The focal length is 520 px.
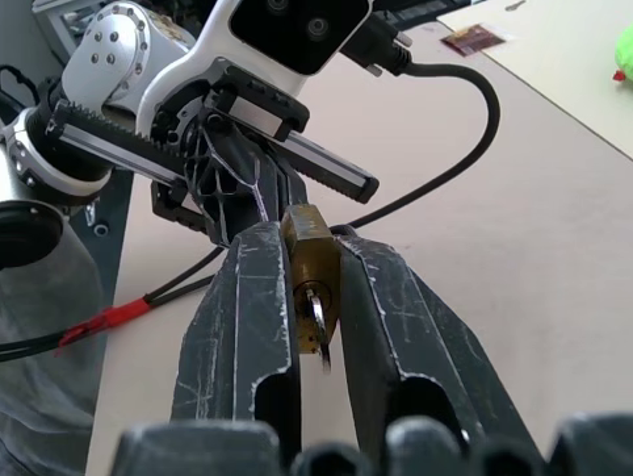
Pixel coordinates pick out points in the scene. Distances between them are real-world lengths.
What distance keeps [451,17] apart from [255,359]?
69.7 cm

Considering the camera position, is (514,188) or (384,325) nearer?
(384,325)

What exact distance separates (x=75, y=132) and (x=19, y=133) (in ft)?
0.53

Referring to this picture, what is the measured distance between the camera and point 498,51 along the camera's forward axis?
1.846 feet

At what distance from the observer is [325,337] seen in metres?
0.09

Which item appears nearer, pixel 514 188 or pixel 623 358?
pixel 623 358

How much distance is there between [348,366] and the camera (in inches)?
3.32

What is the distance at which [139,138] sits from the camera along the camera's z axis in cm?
17.5

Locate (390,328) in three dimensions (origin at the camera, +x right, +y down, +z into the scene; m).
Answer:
(0.009, 0.011, 0.068)

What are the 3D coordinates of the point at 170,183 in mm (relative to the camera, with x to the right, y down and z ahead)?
(-52, -20, 182)

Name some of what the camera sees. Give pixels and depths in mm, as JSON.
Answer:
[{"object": "brass padlock", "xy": [313, 254], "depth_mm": 92}]

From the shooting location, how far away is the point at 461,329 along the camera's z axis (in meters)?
0.07

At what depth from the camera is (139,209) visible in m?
0.48

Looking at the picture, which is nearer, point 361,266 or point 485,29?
point 361,266

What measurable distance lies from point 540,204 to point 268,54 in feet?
0.81

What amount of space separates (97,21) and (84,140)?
0.13 m

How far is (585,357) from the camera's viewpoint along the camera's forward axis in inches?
10.78

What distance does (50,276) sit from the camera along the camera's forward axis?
811 mm
